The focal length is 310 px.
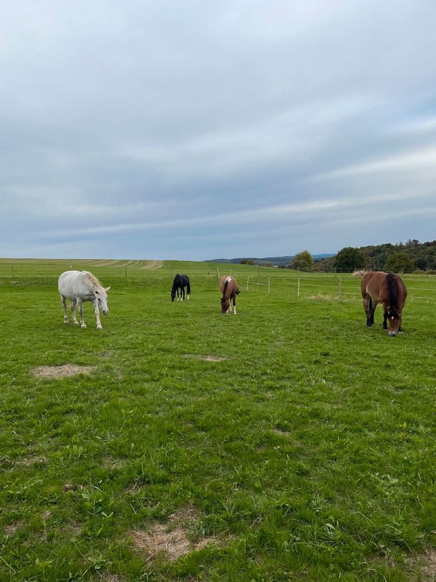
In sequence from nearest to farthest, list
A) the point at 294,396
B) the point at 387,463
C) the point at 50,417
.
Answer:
the point at 387,463
the point at 50,417
the point at 294,396

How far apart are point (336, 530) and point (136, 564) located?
1.77 meters

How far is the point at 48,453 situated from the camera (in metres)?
3.90

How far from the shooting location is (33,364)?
291 inches

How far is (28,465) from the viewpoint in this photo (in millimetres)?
3684

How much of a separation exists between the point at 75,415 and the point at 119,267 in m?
58.9

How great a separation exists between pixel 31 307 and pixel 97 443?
1536 cm

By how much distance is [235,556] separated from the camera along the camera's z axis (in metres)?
2.60

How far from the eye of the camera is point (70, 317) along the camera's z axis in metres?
13.7

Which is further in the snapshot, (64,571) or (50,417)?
(50,417)

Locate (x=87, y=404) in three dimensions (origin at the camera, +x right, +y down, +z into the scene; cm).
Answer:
(-223, 193, 530)

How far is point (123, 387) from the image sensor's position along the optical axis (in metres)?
6.04

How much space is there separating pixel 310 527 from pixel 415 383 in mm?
4675

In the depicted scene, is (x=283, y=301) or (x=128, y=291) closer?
(x=283, y=301)

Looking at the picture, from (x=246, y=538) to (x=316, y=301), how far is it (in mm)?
18537

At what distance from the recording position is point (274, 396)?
5758 mm

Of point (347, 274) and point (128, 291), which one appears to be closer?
point (128, 291)

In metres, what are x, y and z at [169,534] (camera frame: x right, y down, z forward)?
(-0.45, 2.23, 2.86)

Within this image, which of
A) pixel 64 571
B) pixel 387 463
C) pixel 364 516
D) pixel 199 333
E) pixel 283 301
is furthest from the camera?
pixel 283 301

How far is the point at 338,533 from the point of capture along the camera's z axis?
110 inches

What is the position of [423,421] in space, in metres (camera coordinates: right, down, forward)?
(3.17, 2.01, 4.80)

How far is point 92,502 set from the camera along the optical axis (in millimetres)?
3121

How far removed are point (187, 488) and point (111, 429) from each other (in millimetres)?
1639
